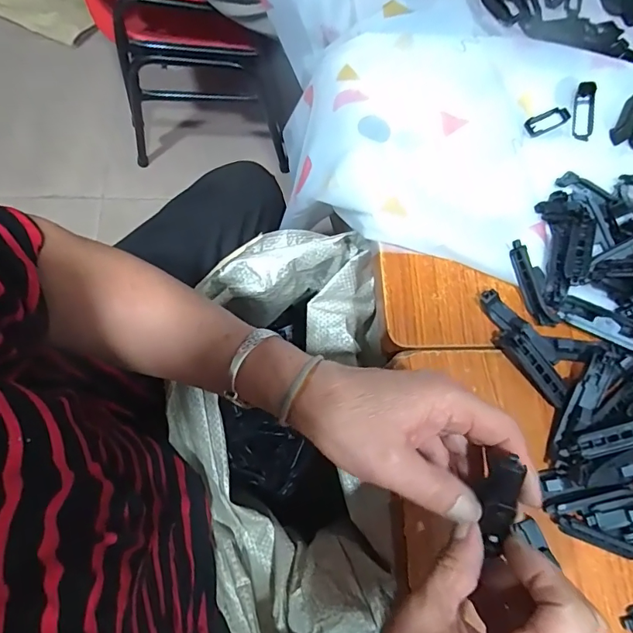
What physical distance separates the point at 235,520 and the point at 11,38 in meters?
1.390

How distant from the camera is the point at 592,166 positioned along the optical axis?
427mm

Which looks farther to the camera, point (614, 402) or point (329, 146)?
point (329, 146)

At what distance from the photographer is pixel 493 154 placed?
41.8 centimetres

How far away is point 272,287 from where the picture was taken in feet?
1.461

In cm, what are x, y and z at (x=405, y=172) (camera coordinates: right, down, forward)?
(8.2, -13.3, 41.5)

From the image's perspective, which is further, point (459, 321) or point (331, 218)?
point (331, 218)

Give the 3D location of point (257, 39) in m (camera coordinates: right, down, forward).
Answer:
(-0.100, -0.469, 0.755)

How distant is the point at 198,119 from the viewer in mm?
1141

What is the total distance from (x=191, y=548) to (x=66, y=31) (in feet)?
4.296

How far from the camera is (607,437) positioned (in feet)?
1.079

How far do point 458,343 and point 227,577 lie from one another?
0.958 ft

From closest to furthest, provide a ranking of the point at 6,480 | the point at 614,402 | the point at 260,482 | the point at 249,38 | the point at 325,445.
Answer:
the point at 6,480
the point at 325,445
the point at 614,402
the point at 260,482
the point at 249,38

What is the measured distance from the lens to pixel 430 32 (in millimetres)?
443

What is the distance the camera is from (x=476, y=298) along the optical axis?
38.6 cm

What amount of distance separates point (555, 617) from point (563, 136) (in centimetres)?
40.7

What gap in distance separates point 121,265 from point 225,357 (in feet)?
0.343

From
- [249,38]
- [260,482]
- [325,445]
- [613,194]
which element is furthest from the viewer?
[249,38]

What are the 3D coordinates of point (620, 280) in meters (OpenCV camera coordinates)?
(0.257, -0.030, 0.383)

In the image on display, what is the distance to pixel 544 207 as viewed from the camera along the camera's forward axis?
1.303ft

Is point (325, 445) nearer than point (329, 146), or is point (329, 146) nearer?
point (325, 445)

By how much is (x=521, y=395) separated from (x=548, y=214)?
16.1 centimetres

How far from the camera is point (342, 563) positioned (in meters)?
0.379
